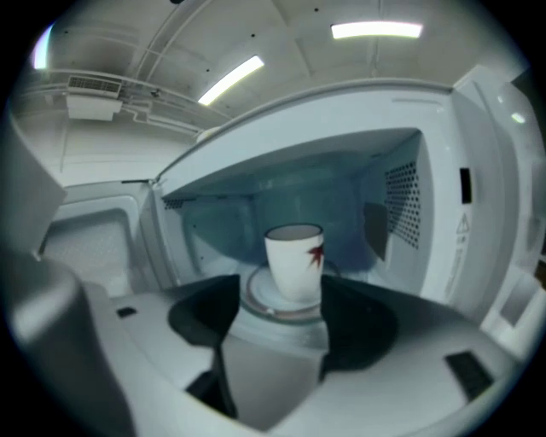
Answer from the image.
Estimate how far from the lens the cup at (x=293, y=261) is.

Depth: 13.9 cm.

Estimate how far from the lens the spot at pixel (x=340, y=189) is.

Depth: 28.6 cm.

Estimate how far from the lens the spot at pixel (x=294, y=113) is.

Depth: 6.7 cm.

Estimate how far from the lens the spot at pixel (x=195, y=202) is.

Depth: 20.8 cm.

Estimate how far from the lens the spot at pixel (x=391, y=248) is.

Depth: 10.9 cm.

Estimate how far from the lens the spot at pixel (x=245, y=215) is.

Depth: 35.6 cm.

